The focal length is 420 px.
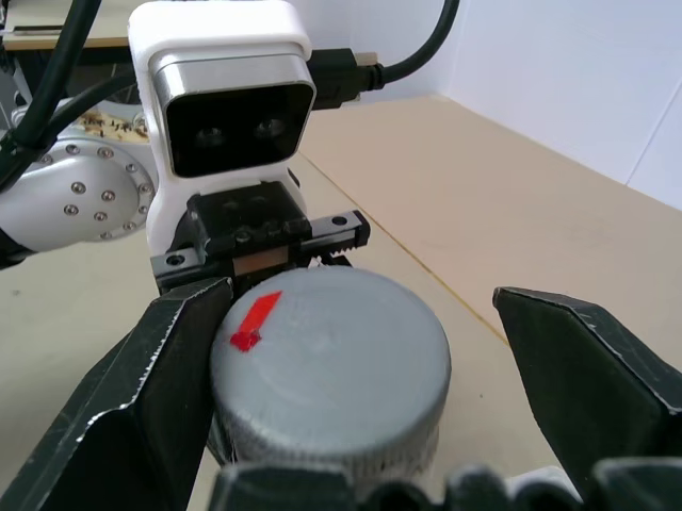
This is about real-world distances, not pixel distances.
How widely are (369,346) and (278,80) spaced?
0.071 metres

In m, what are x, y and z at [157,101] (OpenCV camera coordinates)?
(-0.046, -0.039, 0.106)

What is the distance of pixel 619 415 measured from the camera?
63 millimetres

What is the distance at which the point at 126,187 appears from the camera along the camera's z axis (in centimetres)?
19.4

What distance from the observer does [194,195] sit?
0.452 feet

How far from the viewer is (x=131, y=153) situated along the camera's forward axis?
189 millimetres

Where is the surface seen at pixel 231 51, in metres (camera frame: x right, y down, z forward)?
(-0.027, -0.052, 0.106)

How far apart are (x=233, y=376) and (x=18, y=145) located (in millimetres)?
111

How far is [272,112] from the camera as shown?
116mm

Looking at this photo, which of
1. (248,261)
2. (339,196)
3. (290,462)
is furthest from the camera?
(339,196)

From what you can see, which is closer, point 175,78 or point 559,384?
point 559,384

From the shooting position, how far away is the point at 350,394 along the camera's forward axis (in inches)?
2.90

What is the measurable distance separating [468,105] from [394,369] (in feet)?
2.830

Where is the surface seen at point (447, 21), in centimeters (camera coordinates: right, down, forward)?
(3.6, -7.6, 13.5)

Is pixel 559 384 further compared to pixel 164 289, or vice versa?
pixel 164 289

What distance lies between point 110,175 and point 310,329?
151mm

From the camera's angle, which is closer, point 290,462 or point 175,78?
point 290,462

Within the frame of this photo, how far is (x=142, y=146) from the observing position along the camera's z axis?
0.618ft

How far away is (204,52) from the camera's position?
0.339ft

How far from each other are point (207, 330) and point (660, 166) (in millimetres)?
694

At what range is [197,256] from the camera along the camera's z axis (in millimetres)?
130

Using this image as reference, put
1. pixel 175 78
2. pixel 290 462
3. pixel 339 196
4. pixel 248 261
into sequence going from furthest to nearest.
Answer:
1. pixel 339 196
2. pixel 248 261
3. pixel 175 78
4. pixel 290 462

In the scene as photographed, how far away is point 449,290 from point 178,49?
343 mm
